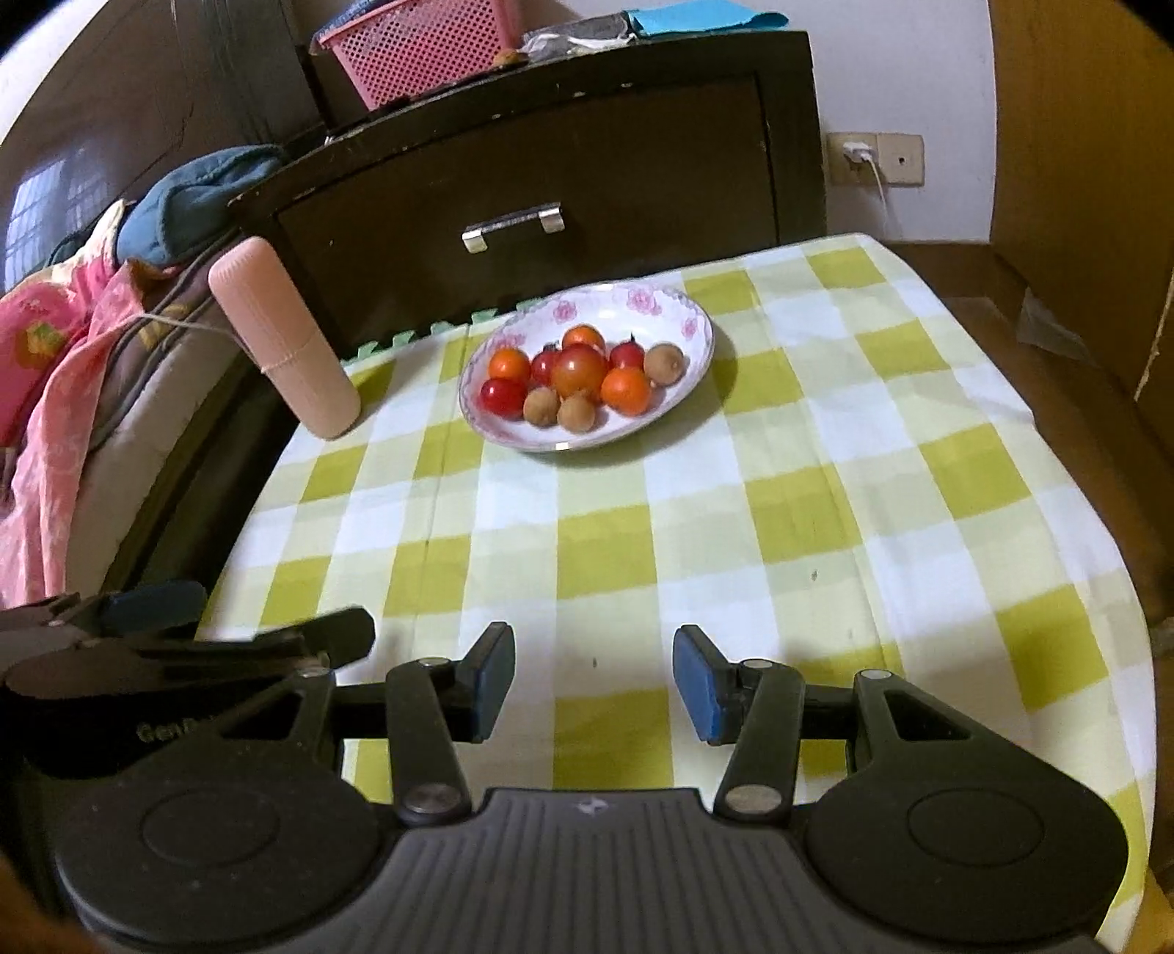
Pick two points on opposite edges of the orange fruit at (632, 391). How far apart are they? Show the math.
Real size ≈ 3.2 cm
Edges: (600, 391), (651, 391)
Size in pixels = 651 - 600 = 51 px
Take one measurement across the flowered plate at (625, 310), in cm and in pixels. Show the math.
Real size ≈ 17.8 cm
Edges: (460, 403), (712, 331)
Size in pixels = √((712 - 460)² + (403 - 331)²) = 262 px
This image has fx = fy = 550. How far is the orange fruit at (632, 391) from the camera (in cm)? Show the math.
Depth = focal length · real size / size in pixels = 550 · 3.2 / 51 = 34.5 cm
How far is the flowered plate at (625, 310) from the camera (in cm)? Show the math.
Depth = focal length · real size / size in pixels = 550 · 17.8 / 262 = 37.4 cm
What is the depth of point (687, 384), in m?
0.315
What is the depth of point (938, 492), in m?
0.259
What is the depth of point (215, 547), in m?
0.385
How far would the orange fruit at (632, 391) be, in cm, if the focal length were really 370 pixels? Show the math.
Depth = focal length · real size / size in pixels = 370 · 3.2 / 51 = 23.2 cm
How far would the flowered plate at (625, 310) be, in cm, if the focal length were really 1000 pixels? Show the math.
Depth = focal length · real size / size in pixels = 1000 · 17.8 / 262 = 67.9 cm
